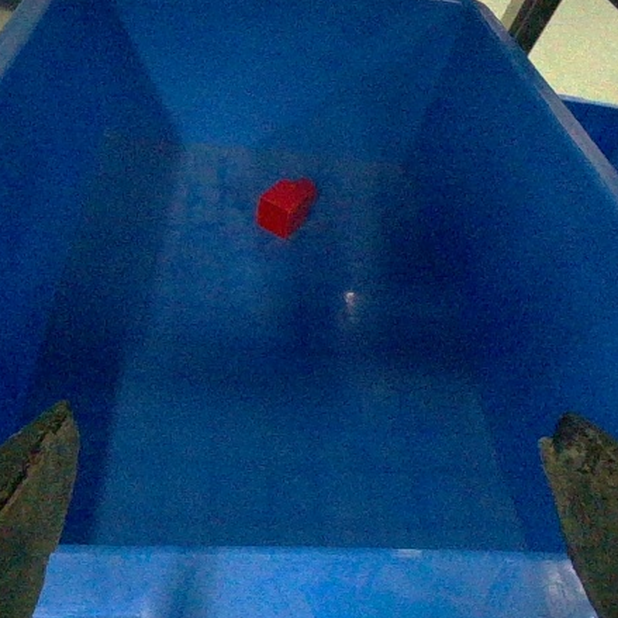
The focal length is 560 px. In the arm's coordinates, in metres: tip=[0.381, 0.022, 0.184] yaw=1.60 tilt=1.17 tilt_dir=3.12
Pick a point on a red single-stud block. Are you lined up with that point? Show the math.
Red single-stud block: at (285, 206)
Where the gripper would land if lowered straight down: (220, 610)
Error right in the picture ≈ 0.037 m
Error up in the picture ≈ 0.306 m
Picture right, in the arm's axes = (cos(yaw), sin(yaw)) = (cos(1.60), sin(1.60)) = (-0.029, 1.000)
Picture up, in the arm's axes = (-sin(yaw), cos(yaw)) = (-1.000, -0.029)
Move = error right × picture right + error up × picture up = 0.037 × (-0.029, 1.000) + 0.306 × (-1.000, -0.029) = (-0.307, 0.028) m
Goal = tip + move = (0.381, 0.022) + (-0.307, 0.028) = (0.074, 0.050) m
Distance to move = √((-0.307)² + 0.028²) = 0.308 m
Lined up (within 0.02 m)? 0.308 ≥ 0.02, so no
